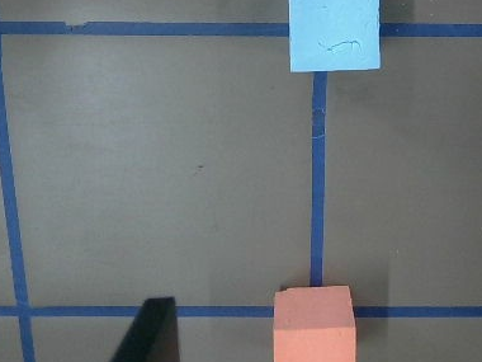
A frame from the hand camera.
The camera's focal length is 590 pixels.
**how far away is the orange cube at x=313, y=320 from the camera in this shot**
Looks like 44.5 centimetres.

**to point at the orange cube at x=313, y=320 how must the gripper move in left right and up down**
Jog 1.0 centimetres left and 14.3 centimetres down.

